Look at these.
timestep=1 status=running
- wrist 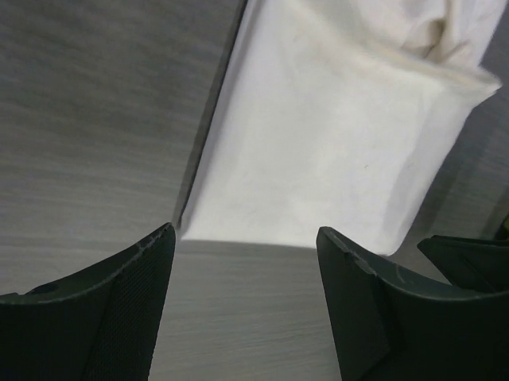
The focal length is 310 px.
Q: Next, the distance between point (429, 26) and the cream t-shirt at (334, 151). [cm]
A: Just about 14.2 centimeters.
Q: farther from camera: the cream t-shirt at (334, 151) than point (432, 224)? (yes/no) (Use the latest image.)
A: No
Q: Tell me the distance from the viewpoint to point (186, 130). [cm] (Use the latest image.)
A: Depth: 21.2 centimeters.
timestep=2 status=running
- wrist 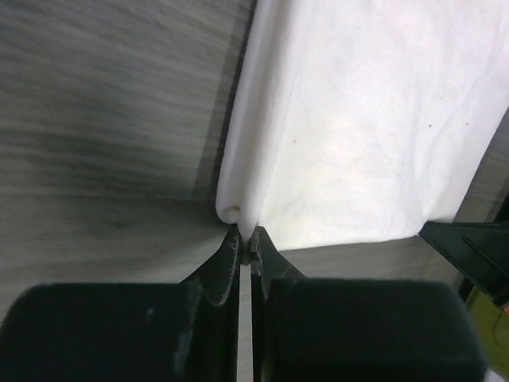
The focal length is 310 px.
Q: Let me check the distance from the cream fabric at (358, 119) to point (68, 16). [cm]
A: Roughly 14.2 centimeters.
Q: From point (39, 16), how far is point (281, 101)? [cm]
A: Close to 8.5 centimeters.
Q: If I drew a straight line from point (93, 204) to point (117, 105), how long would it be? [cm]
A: Somewhere around 3.6 centimeters.
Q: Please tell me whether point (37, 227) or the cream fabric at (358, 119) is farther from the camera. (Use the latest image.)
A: It would be the cream fabric at (358, 119).
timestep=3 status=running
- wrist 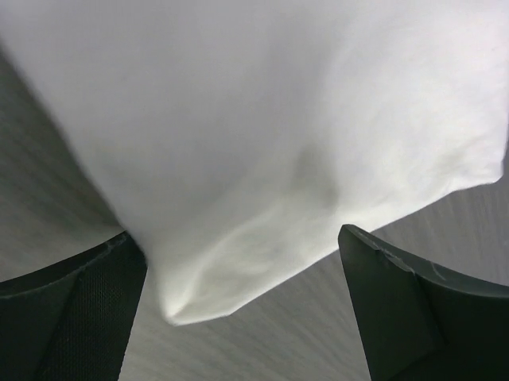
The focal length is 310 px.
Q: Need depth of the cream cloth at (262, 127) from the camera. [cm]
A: I'd estimate 15.6 centimeters.
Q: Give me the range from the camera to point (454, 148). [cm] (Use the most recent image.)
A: Close to 20.5 centimeters.
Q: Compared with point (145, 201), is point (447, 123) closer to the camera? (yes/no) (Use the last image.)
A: No
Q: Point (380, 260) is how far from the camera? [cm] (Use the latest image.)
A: Somewhere near 10.4 centimeters.
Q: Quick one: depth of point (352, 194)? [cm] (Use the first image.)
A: I'd estimate 31.2 centimeters.
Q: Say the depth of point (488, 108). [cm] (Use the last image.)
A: Around 20.4 centimeters.
